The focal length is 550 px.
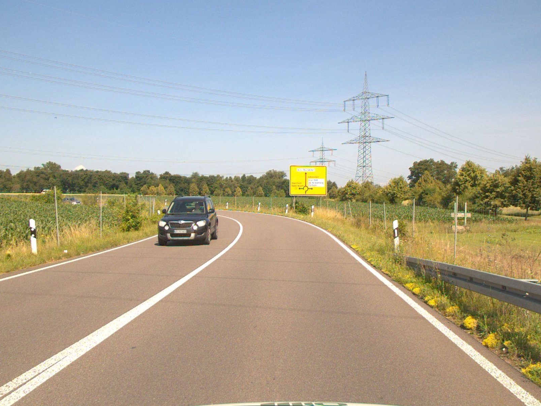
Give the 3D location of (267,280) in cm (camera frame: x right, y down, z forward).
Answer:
(-6, 141, 1033)

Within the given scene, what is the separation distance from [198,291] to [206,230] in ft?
34.3

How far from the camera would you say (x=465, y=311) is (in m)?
7.54

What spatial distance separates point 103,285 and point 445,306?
592 centimetres

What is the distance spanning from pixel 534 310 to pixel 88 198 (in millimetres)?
78739

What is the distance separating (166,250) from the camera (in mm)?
16686

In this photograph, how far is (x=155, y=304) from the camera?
806 centimetres

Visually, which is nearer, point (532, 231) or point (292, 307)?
point (292, 307)

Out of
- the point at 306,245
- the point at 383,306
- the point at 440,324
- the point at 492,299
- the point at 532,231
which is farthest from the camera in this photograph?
the point at 532,231

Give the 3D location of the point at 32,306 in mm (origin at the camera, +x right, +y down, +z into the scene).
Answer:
(-3402, 1415, 7847)

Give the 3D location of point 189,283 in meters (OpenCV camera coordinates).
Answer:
(-1.50, 1.41, 10.05)

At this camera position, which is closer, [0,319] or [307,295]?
[0,319]

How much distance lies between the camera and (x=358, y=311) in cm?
748

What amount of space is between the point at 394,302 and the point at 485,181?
6989 centimetres

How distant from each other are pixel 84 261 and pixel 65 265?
0.79 m

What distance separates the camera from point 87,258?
47.4 ft

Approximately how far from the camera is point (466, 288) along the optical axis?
8.41 meters

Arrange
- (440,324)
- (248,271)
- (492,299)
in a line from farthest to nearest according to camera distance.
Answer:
(248,271) > (492,299) > (440,324)

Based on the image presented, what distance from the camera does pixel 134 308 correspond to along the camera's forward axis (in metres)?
7.69

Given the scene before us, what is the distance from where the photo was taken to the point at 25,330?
21.1 feet

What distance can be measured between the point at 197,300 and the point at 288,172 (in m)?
41.3

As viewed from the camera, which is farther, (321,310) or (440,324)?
(321,310)

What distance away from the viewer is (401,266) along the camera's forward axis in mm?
11681
